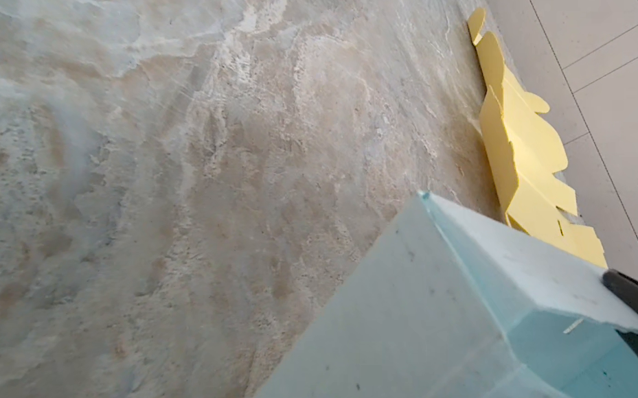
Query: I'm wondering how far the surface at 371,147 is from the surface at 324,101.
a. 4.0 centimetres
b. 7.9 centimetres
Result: a
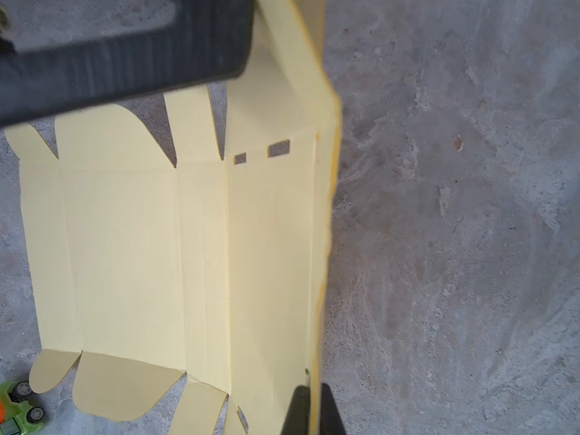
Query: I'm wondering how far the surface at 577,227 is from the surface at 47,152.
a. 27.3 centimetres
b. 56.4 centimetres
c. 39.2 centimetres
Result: c
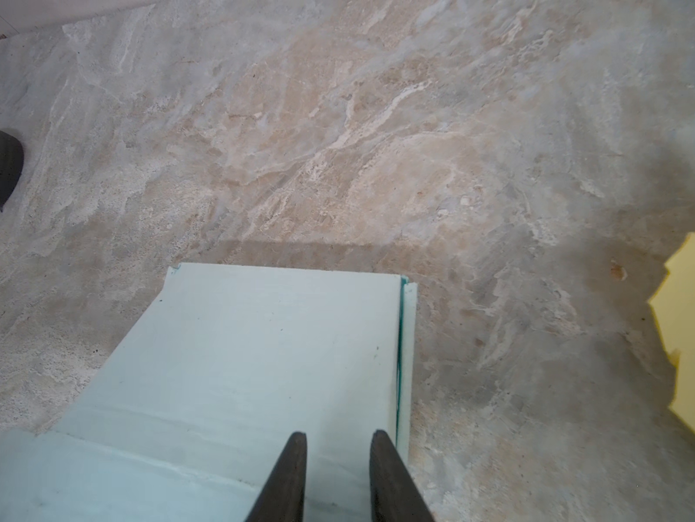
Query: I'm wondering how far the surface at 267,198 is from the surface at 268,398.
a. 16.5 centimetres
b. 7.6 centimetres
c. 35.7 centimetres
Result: a
